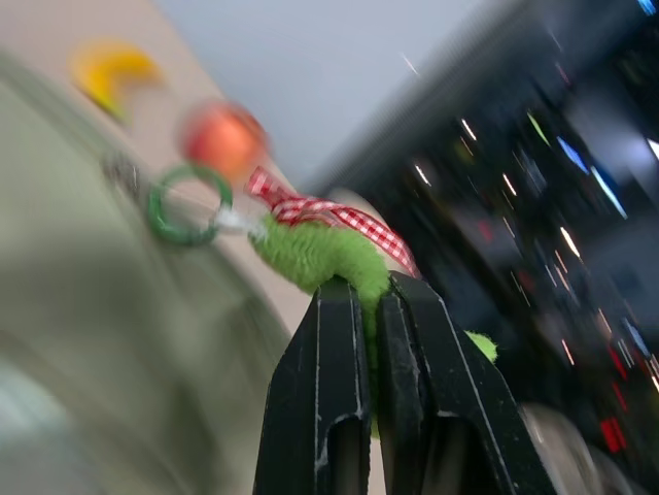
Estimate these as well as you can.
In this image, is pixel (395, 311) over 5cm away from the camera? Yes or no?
yes
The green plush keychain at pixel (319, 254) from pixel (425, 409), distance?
around 4.5cm
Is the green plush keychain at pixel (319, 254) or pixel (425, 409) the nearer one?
pixel (425, 409)
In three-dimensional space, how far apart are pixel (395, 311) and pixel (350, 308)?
around 0.9cm
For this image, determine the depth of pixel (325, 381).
around 6.1cm
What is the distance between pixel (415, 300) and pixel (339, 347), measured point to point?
around 2.0cm
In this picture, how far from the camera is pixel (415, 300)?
around 7.7cm
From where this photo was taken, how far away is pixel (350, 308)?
around 7.5cm
